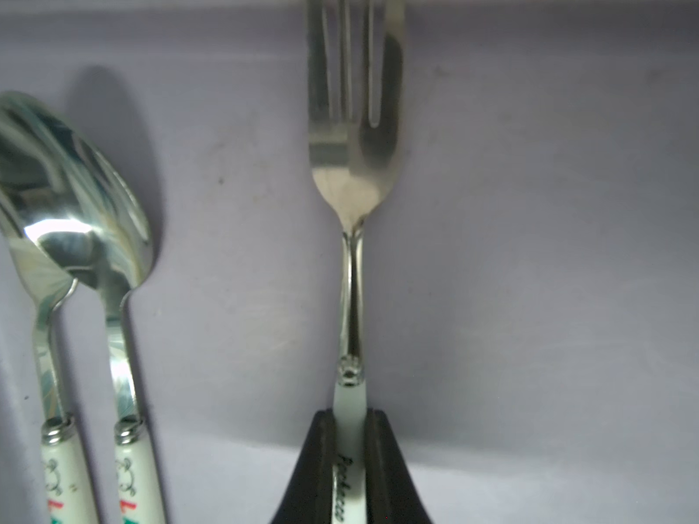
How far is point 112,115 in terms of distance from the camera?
8.3cm

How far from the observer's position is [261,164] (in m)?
0.082

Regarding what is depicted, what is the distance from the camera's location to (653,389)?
0.086m

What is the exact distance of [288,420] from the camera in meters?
0.103

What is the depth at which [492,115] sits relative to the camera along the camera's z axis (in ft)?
0.240

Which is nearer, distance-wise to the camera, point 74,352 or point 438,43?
point 438,43

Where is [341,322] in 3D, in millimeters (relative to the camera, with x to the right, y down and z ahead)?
(-2, 17, 88)

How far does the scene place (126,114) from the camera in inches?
3.25

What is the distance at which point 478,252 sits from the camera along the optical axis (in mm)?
82

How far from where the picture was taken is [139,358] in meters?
0.103

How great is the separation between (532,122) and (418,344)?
0.211ft

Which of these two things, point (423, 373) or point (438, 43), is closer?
point (438, 43)

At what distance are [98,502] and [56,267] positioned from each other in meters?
0.095

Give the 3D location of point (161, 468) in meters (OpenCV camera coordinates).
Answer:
(-0.072, 0.074, 0.114)

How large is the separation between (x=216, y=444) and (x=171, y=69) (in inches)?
4.50

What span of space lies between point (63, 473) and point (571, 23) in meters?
0.202

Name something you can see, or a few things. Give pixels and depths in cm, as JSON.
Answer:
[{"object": "spoon", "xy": [75, 195], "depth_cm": 7.6}, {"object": "steel fork", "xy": [353, 180], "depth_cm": 7.6}]

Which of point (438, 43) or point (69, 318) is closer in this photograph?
point (438, 43)
